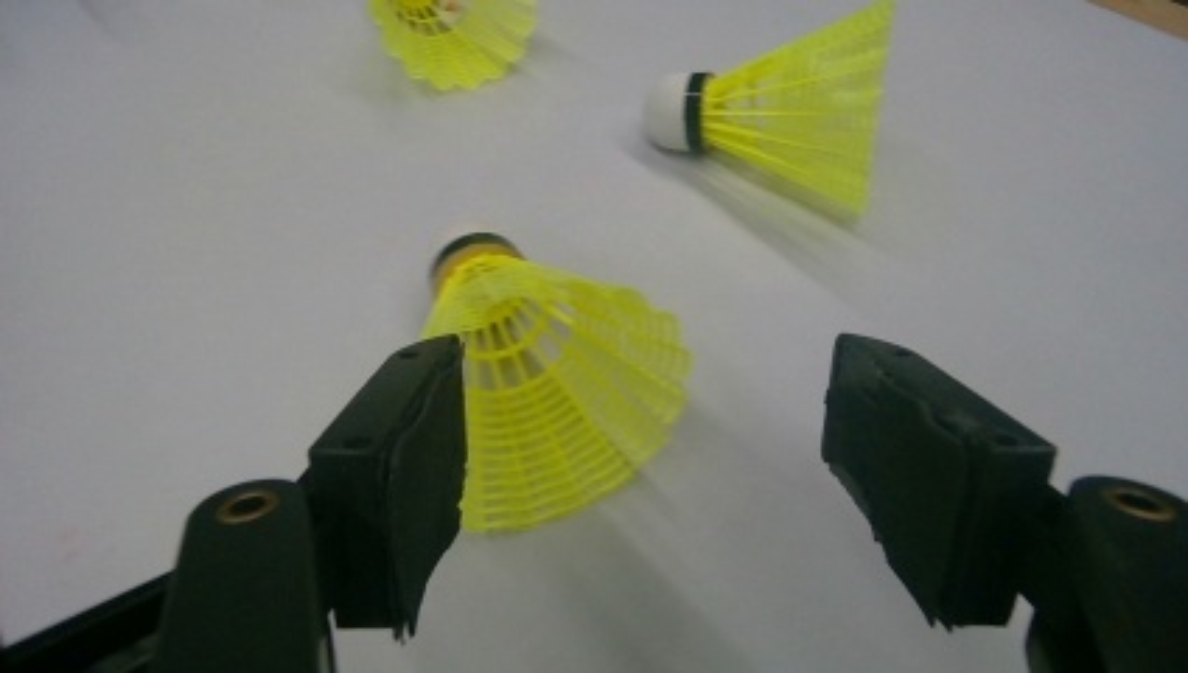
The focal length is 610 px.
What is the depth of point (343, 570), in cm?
6.8
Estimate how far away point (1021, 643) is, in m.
0.13
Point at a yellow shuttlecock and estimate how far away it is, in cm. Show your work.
Location: (578, 357)
Edge pixels: (541, 268), (589, 502)
Size in the image = sqrt((589 - 541)**2 + (502 - 268)**2) = 239 px
True size ~ 5.9 cm
Depth = focal length * true size / size in the image = 610 * 5.9 / 239 = 15.1 cm
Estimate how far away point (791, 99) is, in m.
0.18
